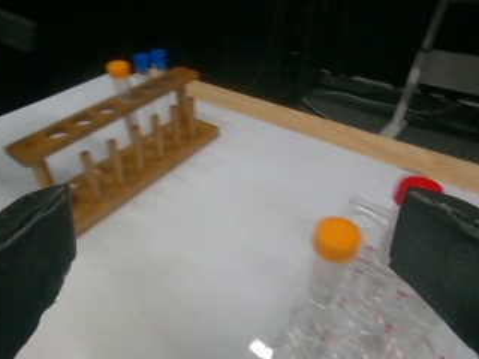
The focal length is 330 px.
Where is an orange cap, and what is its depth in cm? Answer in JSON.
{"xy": [337, 235], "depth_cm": 15.2}
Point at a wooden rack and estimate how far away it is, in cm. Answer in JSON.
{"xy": [111, 180], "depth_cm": 36.1}
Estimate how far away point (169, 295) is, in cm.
26.5
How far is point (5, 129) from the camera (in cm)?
48.9
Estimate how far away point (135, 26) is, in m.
1.361
